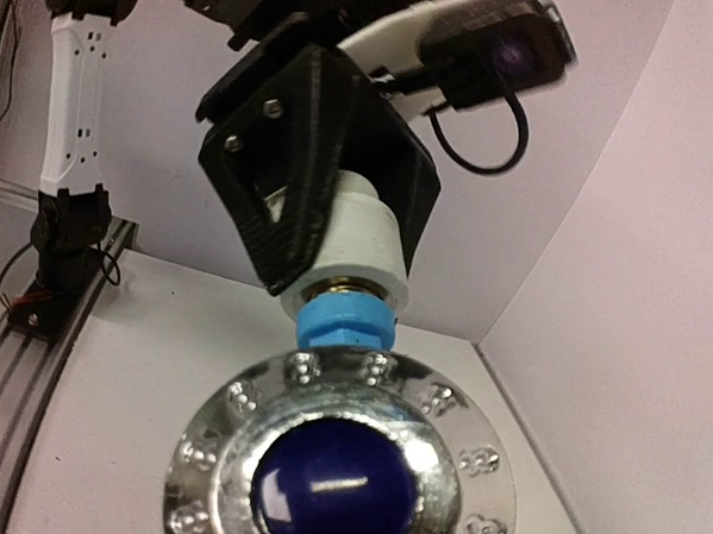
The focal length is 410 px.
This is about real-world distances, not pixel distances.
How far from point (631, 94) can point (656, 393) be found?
572 millimetres

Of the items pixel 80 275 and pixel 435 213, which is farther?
pixel 435 213

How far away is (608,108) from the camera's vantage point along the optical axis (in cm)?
66.5

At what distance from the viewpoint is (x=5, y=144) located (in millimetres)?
485

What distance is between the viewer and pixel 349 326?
0.318 ft

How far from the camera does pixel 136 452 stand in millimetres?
336

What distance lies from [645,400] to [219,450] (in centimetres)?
66.2

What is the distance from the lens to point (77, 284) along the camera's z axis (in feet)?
1.44

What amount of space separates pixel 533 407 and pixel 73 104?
0.85 m

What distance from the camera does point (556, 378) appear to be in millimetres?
680

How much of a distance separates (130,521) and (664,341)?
71.8cm

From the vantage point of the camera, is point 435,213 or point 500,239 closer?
point 435,213

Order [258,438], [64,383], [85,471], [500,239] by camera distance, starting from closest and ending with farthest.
[258,438] → [85,471] → [64,383] → [500,239]

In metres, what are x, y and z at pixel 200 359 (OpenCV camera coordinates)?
(-0.198, 0.119, 0.488)

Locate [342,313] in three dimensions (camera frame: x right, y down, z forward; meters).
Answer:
(-0.003, 0.011, 0.097)

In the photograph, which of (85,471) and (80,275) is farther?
(80,275)

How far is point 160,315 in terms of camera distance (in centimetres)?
51.6

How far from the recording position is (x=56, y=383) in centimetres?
34.8

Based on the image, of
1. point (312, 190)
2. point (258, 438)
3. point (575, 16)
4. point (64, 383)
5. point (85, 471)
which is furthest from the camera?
point (575, 16)

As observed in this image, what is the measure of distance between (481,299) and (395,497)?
80.6 cm

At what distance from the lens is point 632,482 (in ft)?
1.53

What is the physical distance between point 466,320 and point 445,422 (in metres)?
0.80

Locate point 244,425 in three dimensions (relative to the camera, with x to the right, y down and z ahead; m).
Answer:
(-0.022, 0.031, 0.075)
